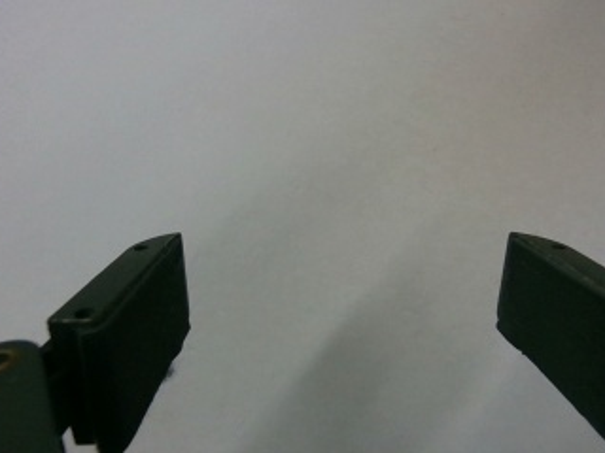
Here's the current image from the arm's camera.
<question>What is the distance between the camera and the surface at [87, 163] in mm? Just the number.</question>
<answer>220</answer>
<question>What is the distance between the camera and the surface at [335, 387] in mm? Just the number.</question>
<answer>143</answer>
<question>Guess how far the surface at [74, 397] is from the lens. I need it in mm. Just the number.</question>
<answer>66</answer>
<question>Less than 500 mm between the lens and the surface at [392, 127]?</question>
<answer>yes</answer>
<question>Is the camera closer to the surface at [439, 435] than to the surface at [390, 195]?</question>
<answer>yes</answer>
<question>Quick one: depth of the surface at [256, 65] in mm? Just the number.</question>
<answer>237</answer>
